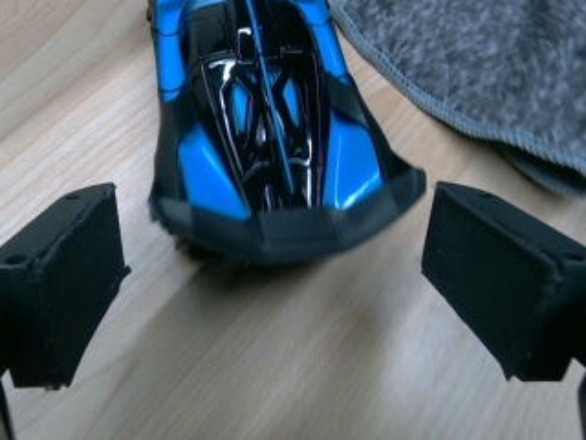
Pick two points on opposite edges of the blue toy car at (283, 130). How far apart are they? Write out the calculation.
True span ~ 6.2 cm
Opposite edges: (159, 132), (379, 130)
Apparent span = sqrt((379 - 159)**2 + (132 - 130)**2) = 220 px
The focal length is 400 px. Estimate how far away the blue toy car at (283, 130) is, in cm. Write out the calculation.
Depth = focal length * true span / apparent span = 400 * 6.2 / 220 = 11.3 cm
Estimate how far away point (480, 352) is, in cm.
11.3
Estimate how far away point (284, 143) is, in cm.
11.0
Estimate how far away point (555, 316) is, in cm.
6.8
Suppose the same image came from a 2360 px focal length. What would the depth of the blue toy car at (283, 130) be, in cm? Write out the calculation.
Depth = focal length * true span / apparent span = 2360 * 6.2 / 220 = 66.5 cm
